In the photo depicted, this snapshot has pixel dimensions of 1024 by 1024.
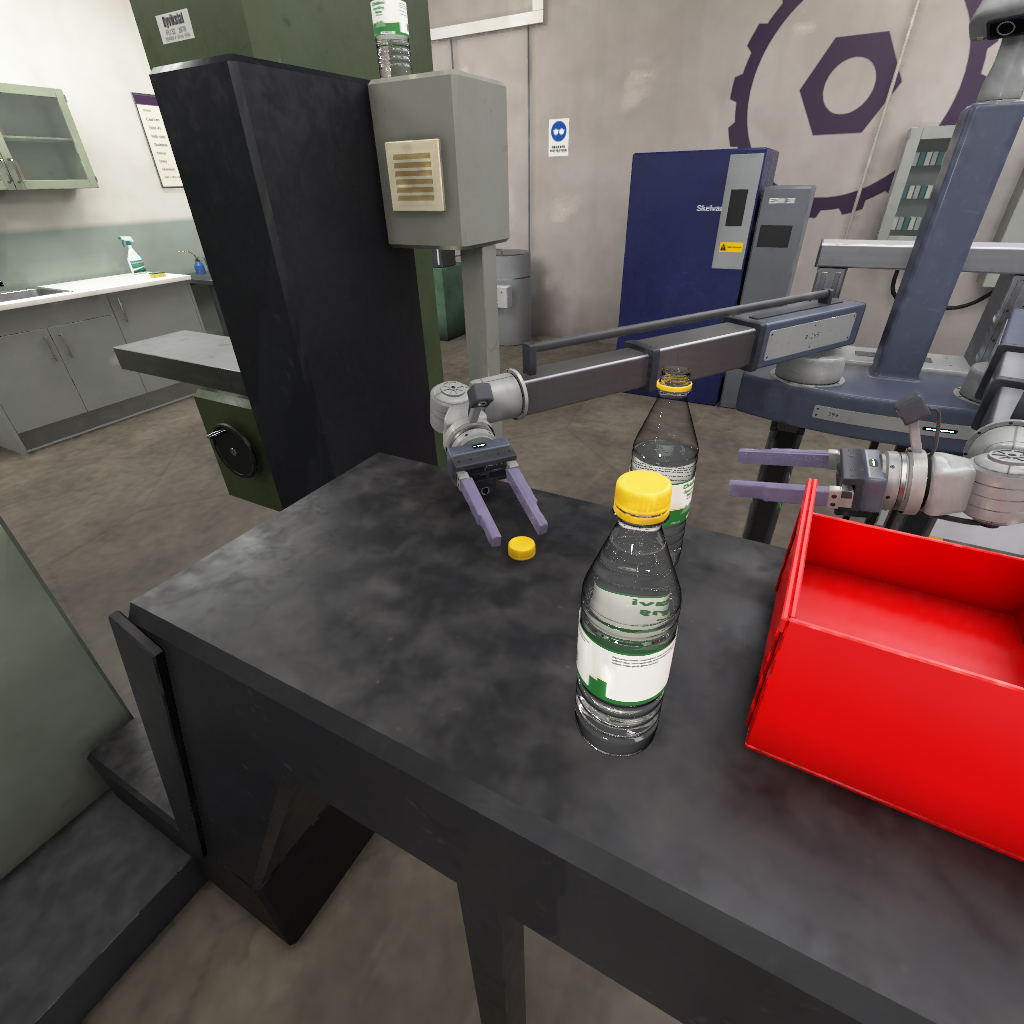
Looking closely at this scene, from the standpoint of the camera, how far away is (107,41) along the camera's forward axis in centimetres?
377.3

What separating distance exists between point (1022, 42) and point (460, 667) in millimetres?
1296

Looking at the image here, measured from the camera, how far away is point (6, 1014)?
102.0 cm

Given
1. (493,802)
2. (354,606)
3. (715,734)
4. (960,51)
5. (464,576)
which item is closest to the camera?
(493,802)

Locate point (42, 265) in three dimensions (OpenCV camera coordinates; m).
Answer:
(-3.393, -1.781, 3.750)

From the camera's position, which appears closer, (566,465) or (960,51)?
(566,465)

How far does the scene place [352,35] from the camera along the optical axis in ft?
4.331

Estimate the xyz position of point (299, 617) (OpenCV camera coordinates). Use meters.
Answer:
(-0.213, 0.106, 0.520)

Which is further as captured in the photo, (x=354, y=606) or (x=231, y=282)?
(x=231, y=282)

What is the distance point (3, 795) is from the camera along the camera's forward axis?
1.176m

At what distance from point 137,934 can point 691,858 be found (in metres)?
1.470

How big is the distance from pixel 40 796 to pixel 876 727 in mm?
1731

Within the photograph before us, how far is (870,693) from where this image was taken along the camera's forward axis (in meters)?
0.314

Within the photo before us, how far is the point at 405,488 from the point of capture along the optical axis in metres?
0.735

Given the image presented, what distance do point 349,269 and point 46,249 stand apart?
427.4 cm

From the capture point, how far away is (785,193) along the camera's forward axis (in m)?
3.123

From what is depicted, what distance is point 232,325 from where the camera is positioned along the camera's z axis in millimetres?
1074

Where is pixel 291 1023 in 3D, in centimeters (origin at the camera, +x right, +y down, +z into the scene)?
(-46.2, 107.2, 108.8)

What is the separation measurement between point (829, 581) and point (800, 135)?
4.947 metres

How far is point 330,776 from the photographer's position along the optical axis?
1.568ft

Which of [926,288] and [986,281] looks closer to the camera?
[926,288]

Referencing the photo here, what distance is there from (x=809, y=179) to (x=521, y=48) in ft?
9.010

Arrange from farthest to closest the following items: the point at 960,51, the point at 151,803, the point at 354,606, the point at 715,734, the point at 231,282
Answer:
the point at 960,51
the point at 151,803
the point at 231,282
the point at 354,606
the point at 715,734
